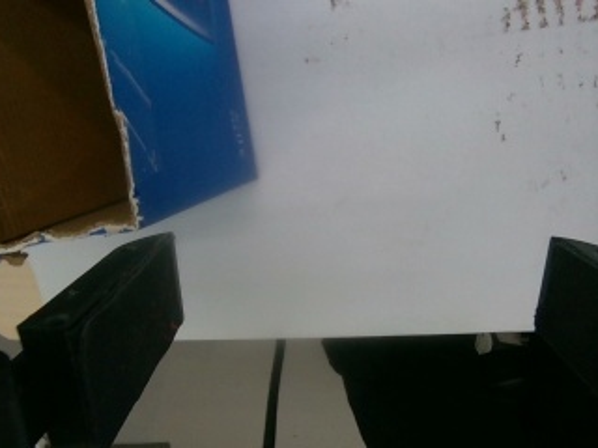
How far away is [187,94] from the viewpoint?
0.706 feet

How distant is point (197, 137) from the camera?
0.729 ft

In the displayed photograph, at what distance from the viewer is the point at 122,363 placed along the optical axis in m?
0.07

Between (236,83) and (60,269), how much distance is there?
0.792ft

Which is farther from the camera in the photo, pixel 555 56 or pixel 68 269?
pixel 68 269

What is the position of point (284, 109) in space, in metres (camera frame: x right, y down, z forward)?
(-0.010, -0.086, 0.306)

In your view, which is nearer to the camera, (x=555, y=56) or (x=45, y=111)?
(x=45, y=111)

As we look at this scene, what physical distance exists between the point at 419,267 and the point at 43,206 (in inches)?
10.12

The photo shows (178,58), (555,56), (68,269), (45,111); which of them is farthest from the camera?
(68,269)

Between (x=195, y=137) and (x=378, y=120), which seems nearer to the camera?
(x=195, y=137)

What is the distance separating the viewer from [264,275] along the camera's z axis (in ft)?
1.13

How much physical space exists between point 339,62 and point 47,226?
0.21 m

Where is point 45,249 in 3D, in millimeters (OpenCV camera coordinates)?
(-230, 23, 376)

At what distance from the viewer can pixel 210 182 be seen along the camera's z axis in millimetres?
234

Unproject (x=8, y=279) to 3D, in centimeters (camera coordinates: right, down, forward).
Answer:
(-28.8, 5.5, 41.3)

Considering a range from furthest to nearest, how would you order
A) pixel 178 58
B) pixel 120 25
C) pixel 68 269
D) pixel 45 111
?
pixel 68 269
pixel 45 111
pixel 178 58
pixel 120 25

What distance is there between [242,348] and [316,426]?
12.26 inches

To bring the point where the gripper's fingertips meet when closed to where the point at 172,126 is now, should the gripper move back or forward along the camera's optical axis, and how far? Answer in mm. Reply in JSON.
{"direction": "forward", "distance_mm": 83}

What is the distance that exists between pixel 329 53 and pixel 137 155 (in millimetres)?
179

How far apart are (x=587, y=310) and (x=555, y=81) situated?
0.25 m

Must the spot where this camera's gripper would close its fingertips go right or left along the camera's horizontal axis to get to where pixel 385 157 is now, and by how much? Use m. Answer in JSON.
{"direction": "right", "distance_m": 0.051}

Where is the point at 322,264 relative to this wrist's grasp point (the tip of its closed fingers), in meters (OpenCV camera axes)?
(0.005, 0.025, 0.218)

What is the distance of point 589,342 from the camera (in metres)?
0.07

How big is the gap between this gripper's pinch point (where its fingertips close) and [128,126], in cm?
10.5

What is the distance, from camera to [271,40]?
29.5cm

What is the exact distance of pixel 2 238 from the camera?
0.21m

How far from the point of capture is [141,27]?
0.18 metres
